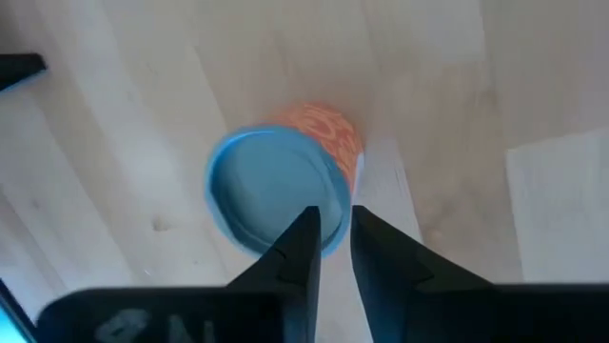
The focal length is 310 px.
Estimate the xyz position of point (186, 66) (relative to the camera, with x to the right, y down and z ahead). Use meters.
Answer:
(-0.069, -0.061, 0.180)

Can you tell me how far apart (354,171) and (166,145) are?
132mm

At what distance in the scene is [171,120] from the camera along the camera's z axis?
19.7cm

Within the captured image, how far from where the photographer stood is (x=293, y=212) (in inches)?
5.16

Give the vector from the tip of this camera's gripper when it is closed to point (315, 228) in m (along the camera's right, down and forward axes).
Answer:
(-0.007, -0.002, -0.022)

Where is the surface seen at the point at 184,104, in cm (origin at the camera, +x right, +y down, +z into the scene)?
(-7.4, -4.0, 19.0)

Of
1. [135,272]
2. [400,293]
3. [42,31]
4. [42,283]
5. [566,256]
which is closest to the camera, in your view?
[400,293]

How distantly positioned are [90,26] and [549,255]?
0.29 metres

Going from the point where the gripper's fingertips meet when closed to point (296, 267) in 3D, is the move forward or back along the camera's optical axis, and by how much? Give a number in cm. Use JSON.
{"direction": "back", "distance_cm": 4.5}

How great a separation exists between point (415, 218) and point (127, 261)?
0.771 ft

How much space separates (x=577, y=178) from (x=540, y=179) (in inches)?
0.56

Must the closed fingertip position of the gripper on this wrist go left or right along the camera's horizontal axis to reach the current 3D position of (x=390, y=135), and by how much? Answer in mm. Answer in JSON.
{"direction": "right", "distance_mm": 35}

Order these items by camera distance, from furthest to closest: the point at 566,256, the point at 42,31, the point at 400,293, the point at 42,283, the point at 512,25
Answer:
the point at 42,283
the point at 42,31
the point at 566,256
the point at 512,25
the point at 400,293

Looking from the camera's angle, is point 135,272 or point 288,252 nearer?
point 288,252

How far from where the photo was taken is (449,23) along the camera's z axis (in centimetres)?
13.6

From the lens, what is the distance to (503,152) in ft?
0.49

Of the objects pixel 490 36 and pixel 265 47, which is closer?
pixel 490 36

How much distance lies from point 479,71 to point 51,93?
27.1 cm

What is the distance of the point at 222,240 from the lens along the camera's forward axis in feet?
0.72

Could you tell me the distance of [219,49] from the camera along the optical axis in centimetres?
17.1

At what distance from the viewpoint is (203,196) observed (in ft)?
0.69

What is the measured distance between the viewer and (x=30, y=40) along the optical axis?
0.21 meters

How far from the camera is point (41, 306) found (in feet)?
1.08

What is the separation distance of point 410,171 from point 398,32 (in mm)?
70

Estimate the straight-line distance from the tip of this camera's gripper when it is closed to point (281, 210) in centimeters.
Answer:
3.1

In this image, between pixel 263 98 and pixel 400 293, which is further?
pixel 263 98

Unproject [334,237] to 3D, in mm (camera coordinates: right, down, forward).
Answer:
(12, 27, 125)
